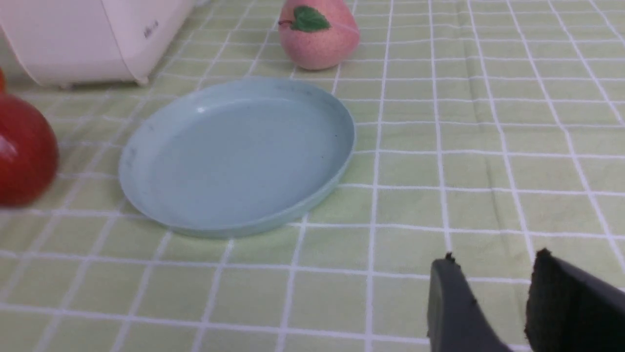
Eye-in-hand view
From the lens, pixel <390, 312> is about 24.7 centimeters away.
Pixel <16, 193> has a depth from the camera of 33.2 centimeters.
Pixel <539, 200> and pixel <16, 193> are 37.4 centimeters apart.
As for pixel <135, 143> and pixel <392, 217>, the farther away is pixel <135, 143>.
Pixel <390, 312> and pixel <282, 86> sit about 24.5 centimeters from each other.
